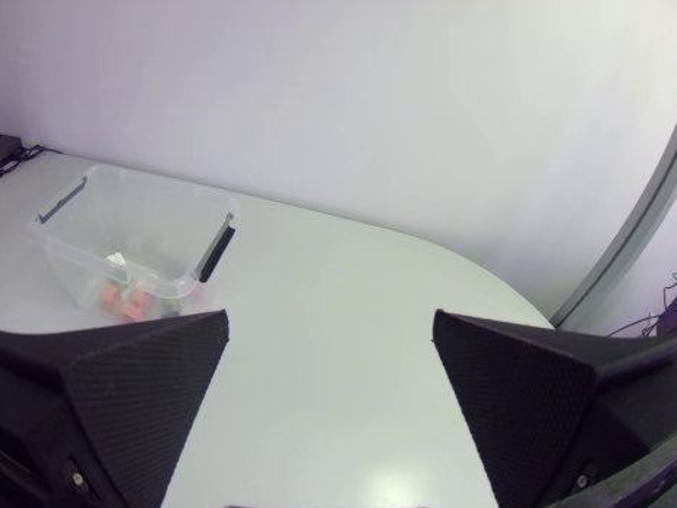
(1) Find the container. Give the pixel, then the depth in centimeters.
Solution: (100, 207), 46 cm
